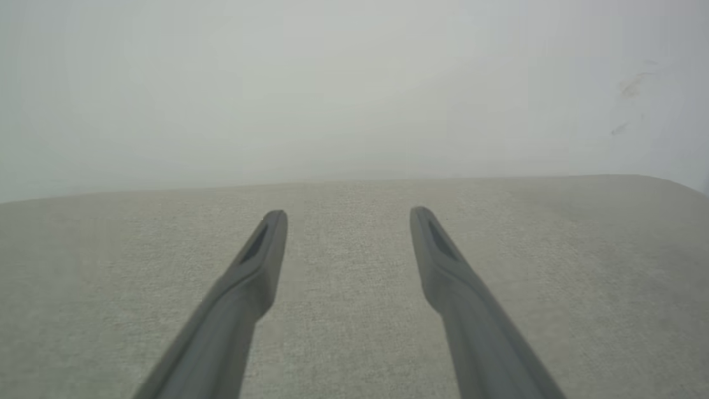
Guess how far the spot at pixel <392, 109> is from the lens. 55.8 centimeters
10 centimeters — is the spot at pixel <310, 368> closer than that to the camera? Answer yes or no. no
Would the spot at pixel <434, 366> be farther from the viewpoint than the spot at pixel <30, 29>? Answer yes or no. no
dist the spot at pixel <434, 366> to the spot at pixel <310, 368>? 8.1 centimeters
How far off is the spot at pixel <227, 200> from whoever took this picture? 38.0 centimeters
